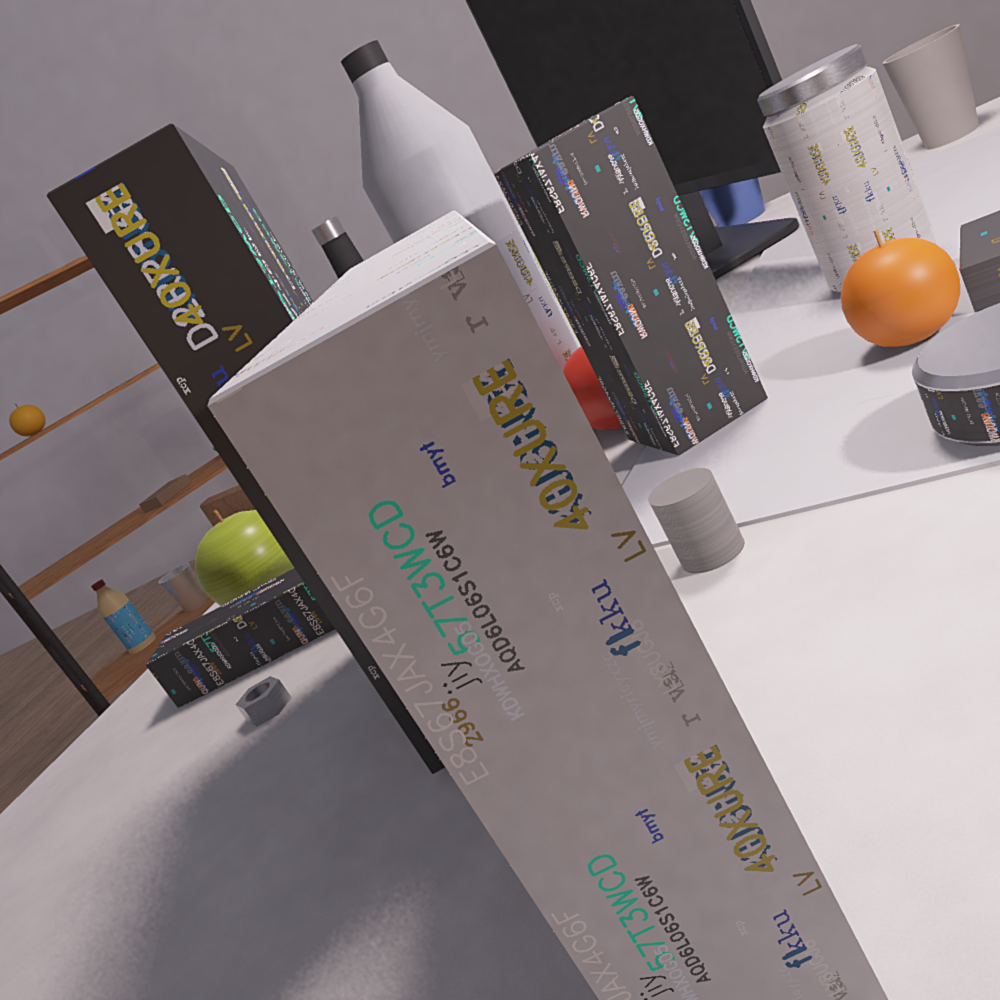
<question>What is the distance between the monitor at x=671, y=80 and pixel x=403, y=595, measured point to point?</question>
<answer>795 mm</answer>
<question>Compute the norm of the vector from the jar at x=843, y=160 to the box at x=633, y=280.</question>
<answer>198 mm</answer>
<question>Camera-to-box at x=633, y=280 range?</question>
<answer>542 mm</answer>
